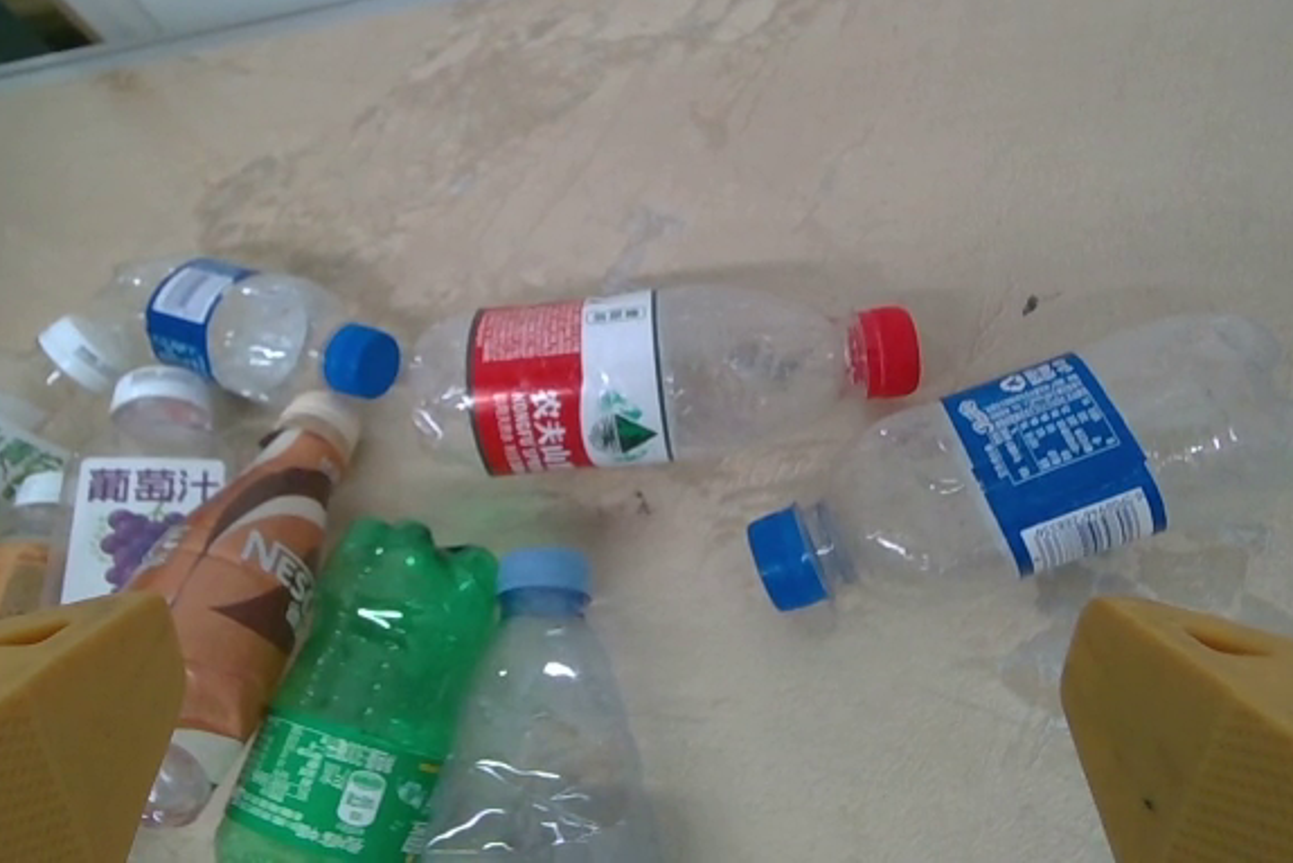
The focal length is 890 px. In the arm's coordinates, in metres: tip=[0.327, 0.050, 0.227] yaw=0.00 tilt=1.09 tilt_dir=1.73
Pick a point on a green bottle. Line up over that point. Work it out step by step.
Green bottle: at (341, 771)
Going straight down, the gripper lands at: (830, 824)
Error right in the image: about -0.133 m
Error up in the image: about 0.010 m
Image right, in the arm's axes = (cos(yaw), sin(yaw)) = (cos(0.00), sin(0.00)) = (1.000, 0.000)
Image up, in the arm's axes = (-sin(yaw), cos(yaw)) = (0.000, 1.000)
Move = error right * image right + error up * image up = -0.133 * (1.000, 0.000) + 0.010 * (0.000, 1.000) = (-0.133, 0.010) m
New position = tip + move = (0.327, 0.050) + (-0.133, 0.010) = (0.194, 0.060) m
Length of the move = sqrt((-0.133)^2 + 0.010^2) = 0.133 m
Lined up already (within 0.02 m)? 0.133 >= 0.02, so no
